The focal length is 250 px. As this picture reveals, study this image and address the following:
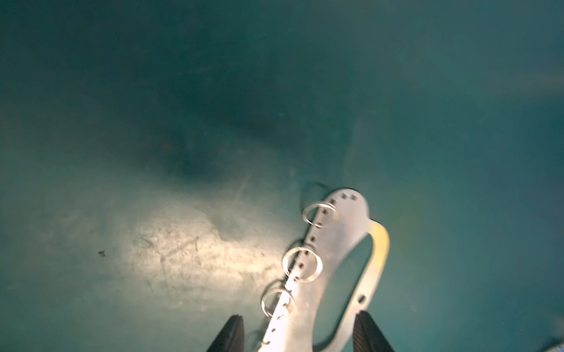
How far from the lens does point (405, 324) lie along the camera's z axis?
233mm

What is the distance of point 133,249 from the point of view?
0.142 m

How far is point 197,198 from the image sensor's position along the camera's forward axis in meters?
0.146

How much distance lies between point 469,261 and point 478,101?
15.0 centimetres

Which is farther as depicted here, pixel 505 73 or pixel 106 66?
pixel 505 73

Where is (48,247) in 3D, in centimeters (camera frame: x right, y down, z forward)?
(-11.7, 3.4, 13.0)

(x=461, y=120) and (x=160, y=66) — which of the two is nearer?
(x=160, y=66)

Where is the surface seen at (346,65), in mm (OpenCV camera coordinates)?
(40, -63, 153)

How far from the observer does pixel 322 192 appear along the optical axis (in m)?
0.169

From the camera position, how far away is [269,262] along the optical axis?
170mm

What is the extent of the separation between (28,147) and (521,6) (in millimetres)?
321

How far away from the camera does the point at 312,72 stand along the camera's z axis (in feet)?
0.486

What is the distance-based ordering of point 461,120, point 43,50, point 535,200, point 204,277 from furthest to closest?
point 535,200 → point 461,120 → point 204,277 → point 43,50

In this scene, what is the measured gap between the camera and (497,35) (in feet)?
0.600

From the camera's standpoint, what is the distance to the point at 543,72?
207mm

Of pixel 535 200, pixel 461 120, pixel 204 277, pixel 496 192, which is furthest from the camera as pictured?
pixel 535 200

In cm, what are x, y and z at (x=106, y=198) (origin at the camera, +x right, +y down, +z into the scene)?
(-9.0, 1.1, 13.2)

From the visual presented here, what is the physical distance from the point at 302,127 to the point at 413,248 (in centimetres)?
14.7

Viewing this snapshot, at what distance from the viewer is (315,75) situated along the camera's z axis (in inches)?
5.88

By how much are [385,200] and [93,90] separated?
0.189m

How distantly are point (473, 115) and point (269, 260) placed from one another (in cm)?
19.4

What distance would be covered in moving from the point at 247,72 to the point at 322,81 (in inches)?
1.79

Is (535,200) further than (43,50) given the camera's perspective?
Yes
